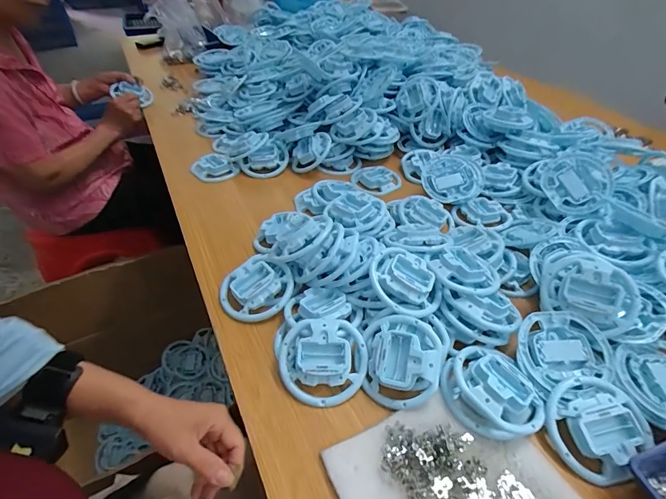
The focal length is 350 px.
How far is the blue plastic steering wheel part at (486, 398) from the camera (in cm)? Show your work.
Endpoints: (442, 398), (541, 398)
Physical span ~ 11.0 cm
Apparent span = 541 - 442 = 99 px
Distance from the camera = focal length * physical span / apparent span = 350 * 11.0 / 99 = 38.9 cm
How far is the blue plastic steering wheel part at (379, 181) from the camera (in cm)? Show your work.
Endpoints: (357, 170), (398, 189)
Physical span ~ 9.1 cm
Apparent span = sqrt((398 - 357)**2 + (189 - 170)**2) = 45 px
Distance from the camera = focal length * physical span / apparent span = 350 * 9.1 / 45 = 70.8 cm
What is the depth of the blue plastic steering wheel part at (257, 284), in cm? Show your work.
Endpoints: (220, 288), (294, 287)
Physical span ~ 10.6 cm
Apparent span = sqrt((294 - 220)**2 + (288 - 287)**2) = 74 px
Distance from the camera = focal length * physical span / apparent span = 350 * 10.6 / 74 = 50.1 cm
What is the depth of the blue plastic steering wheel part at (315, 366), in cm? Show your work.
Endpoints: (277, 359), (368, 359)
Physical span ~ 10.9 cm
Apparent span = 368 - 277 = 91 px
Distance from the camera = focal length * physical span / apparent span = 350 * 10.9 / 91 = 41.9 cm
